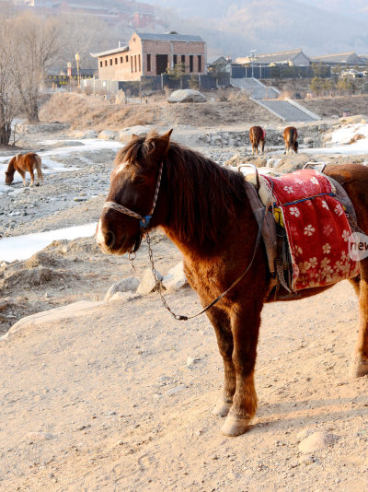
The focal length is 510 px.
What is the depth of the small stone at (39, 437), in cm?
377.9
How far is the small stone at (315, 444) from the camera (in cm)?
294.9
